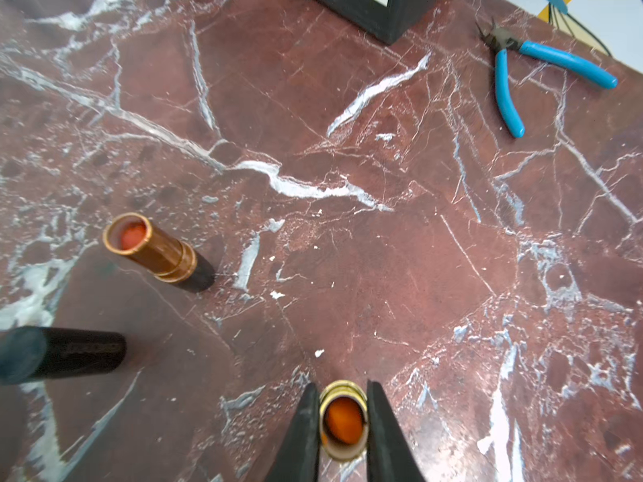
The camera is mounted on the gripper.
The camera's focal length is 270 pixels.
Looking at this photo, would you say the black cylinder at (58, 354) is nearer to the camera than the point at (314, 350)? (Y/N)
Y
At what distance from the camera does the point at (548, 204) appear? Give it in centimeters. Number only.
18.9
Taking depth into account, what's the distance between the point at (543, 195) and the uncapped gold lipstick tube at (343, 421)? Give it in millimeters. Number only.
213
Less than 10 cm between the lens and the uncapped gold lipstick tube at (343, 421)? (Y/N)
Y
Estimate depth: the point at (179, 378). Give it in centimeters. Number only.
15.2
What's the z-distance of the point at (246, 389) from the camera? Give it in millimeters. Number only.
150
